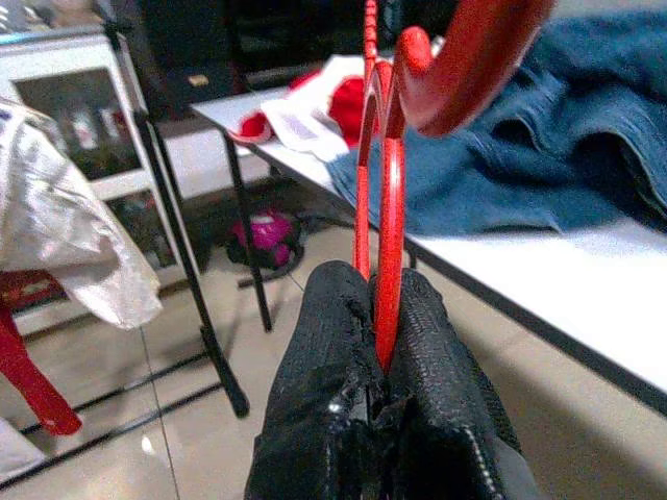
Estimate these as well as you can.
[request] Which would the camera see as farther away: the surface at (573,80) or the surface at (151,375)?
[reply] The surface at (151,375).
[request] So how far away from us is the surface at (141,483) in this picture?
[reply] About 90.6 centimeters.
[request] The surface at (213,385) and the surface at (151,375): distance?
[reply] About 18.9 centimeters.
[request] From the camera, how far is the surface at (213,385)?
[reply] About 109.7 centimeters.
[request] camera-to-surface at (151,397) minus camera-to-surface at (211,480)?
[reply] About 20.9 centimeters.
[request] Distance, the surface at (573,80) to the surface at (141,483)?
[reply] About 105.5 centimeters.
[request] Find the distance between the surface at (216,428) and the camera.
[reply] About 100.5 centimeters.
